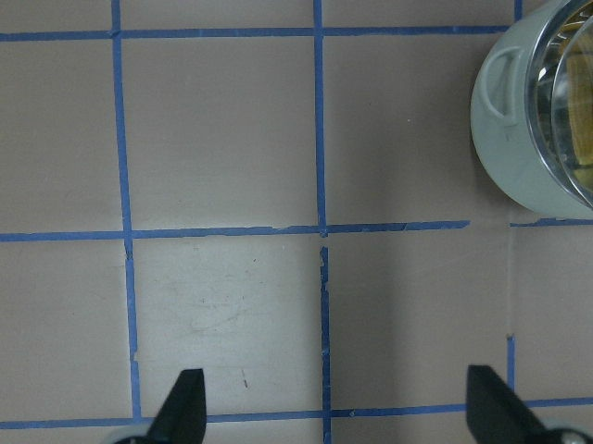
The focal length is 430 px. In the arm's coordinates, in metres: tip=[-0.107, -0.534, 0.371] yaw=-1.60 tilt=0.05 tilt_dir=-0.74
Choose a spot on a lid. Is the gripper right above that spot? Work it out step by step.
Lid: at (573, 80)
Where the gripper would land: (299, 249)
Gap right in the image ≈ 0.245 m
Gap up in the image ≈ 0.169 m
Image right, in the arm's axes = (cos(yaw), sin(yaw)) = (cos(-1.60), sin(-1.60)) = (-0.029, -1.000)
Image up, in the arm's axes = (-sin(yaw), cos(yaw)) = (1.000, -0.029)
Move = gap right × image right + gap up × image up = 0.245 × (-0.029, -1.000) + 0.169 × (1.000, -0.029) = (0.162, -0.250) m
Goal = tip + move = (-0.107, -0.534) + (0.162, -0.250) = (0.055, -0.784) m
Distance to move = √(0.162² + (-0.250)²) = 0.298 m
Lined up (within 0.02 m)? 0.298 ≥ 0.02, so no
